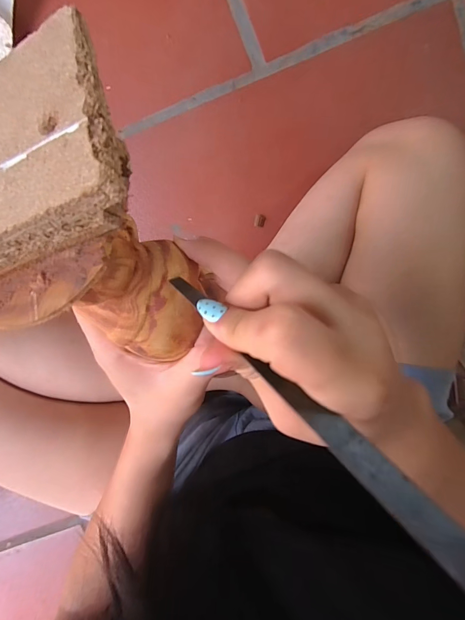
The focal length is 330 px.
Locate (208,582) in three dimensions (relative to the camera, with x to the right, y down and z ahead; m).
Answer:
(-0.017, 0.188, 0.234)

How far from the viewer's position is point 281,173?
1.429ft

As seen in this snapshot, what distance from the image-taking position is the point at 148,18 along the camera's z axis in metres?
0.409

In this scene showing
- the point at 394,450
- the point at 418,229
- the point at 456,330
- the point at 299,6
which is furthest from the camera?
the point at 299,6

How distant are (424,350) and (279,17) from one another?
45.2cm

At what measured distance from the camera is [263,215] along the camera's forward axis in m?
0.449

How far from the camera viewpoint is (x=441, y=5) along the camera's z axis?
408 millimetres

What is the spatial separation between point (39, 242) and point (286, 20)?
1.633 feet

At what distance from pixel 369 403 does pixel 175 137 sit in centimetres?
43.9

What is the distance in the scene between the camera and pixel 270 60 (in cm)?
42.0

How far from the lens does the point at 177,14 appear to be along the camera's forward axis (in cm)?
41.1

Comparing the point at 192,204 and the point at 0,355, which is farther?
the point at 192,204

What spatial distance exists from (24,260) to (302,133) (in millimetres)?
423

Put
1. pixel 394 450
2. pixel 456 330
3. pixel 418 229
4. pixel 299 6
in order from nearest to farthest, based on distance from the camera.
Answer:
pixel 394 450
pixel 418 229
pixel 456 330
pixel 299 6

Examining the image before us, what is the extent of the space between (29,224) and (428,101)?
1.701 ft

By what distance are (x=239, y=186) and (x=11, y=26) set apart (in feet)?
1.148

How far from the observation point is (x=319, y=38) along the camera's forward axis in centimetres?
41.6

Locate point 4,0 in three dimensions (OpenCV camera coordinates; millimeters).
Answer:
(-285, -388, 390)

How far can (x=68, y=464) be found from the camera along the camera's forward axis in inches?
13.65

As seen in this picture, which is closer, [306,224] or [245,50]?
[306,224]

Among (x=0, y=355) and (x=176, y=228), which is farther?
(x=176, y=228)

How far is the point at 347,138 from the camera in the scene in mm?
414

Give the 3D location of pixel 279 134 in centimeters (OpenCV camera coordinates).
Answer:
(6.3, -23.8, 43.0)
